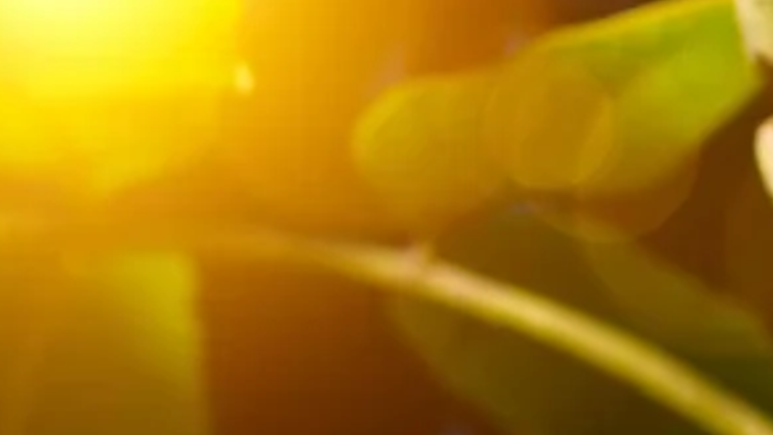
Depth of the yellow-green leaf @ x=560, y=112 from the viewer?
Roughly 0.348 m from the viewpoint.
